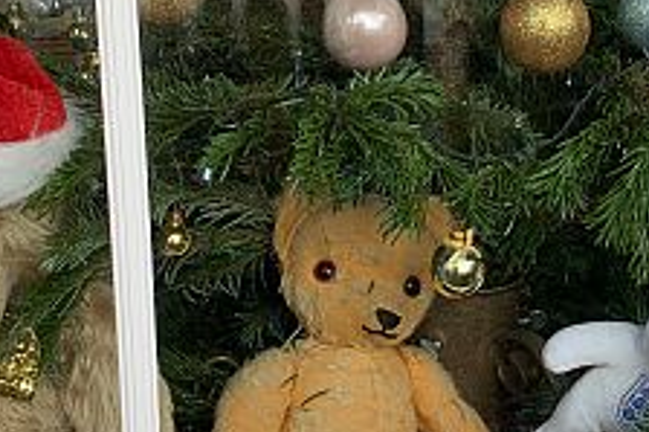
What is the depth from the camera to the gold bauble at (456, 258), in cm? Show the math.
Edges: (460, 229), (460, 298)
Real span across the line of sight ≈ 5.0 cm
Span in pixels = 298 − 229 = 69 px
Focal length ≈ 1310 px
Distance = focal length × real span ÷ span in pixels = 1310 × 5.0 ÷ 69 = 94.9 cm
